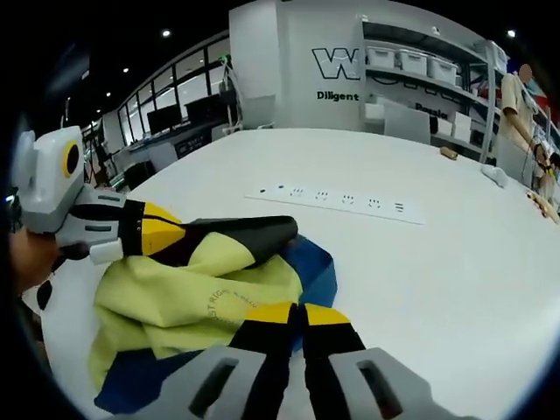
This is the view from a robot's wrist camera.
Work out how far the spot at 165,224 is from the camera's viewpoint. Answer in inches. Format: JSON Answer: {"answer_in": 5.4}
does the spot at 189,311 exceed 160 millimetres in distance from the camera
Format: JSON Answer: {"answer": false}
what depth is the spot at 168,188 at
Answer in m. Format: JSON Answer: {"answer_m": 0.388}
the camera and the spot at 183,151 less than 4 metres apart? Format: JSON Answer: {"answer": true}
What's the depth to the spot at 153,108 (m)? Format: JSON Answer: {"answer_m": 3.150}
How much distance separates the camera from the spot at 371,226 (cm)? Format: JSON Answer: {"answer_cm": 22.5}
